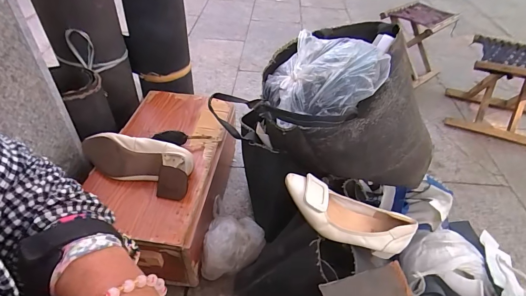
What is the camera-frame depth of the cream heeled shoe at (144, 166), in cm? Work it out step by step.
Edges: (82, 144), (191, 174)
True size across the view ~ 23.3 cm
Apparent size = sqrt((191 - 82)**2 + (174 - 144)**2) = 113 px
Focal length ~ 320 px
Depth = focal length * true size / apparent size = 320 * 23.3 / 113 = 66.0 cm
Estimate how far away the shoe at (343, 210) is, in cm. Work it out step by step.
Edges: (285, 183), (412, 239)
True size across the view ~ 22.5 cm
Apparent size = sqrt((412 - 285)**2 + (239 - 183)**2) = 139 px
Depth = focal length * true size / apparent size = 320 * 22.5 / 139 = 51.8 cm
